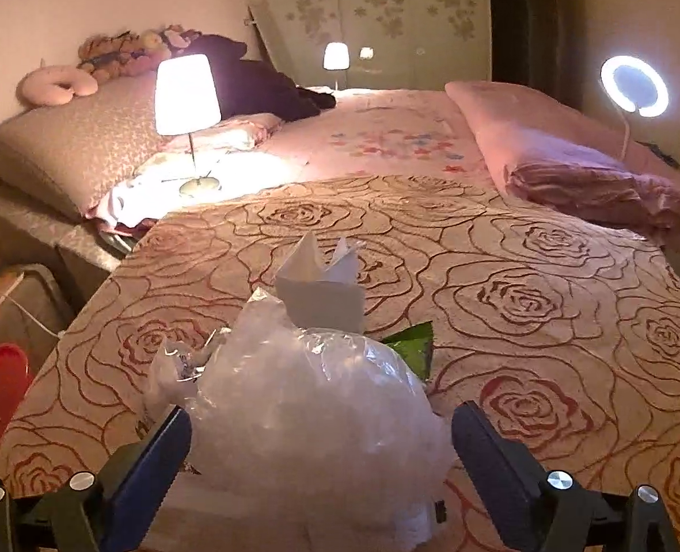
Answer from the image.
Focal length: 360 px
Find which of pixel (276, 456) and the white paper carton lies farther from the camera. Answer in a sentence. Not visible? Then just say not visible.
Checking pixel (276, 456) against the white paper carton, the farther from the camera turns out to be the white paper carton.
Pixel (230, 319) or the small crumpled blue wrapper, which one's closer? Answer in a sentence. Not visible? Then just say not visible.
not visible
How far is the rose-patterned bedspread at (555, 305) from where the picture was taken? (in cm) Answer in a sentence. Not visible? Then just say not visible.
From the viewpoint of this photo, the rose-patterned bedspread at (555, 305) is 23.5 centimetres away.
Which of these two is further from the camera: pixel (550, 92), pixel (409, 448)? Answer in a sentence.
Comparing pixel (550, 92) with pixel (409, 448), the object at greater depth is pixel (550, 92).
Find the green wrapper. Give the pixel, then the depth in cm. Not visible? Then just say not visible.
(411, 342), 18.3 centimetres
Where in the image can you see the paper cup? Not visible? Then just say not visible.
not visible
